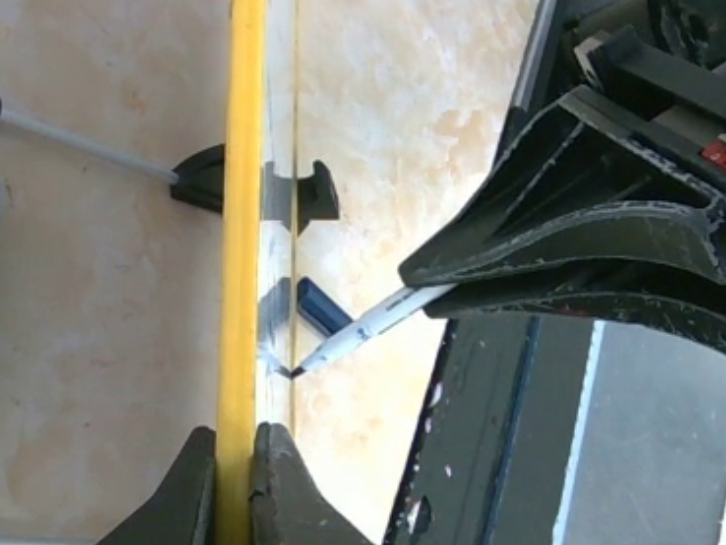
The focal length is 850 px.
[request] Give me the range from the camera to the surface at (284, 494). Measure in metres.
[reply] 0.11 m, roughly.
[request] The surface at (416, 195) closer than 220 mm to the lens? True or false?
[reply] false
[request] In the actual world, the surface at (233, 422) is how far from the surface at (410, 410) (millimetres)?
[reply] The distance is about 308 mm.
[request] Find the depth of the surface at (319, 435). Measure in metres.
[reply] Depth: 0.38 m.
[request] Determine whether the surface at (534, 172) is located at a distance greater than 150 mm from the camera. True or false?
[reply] true
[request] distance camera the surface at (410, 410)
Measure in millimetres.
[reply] That's 429 mm.
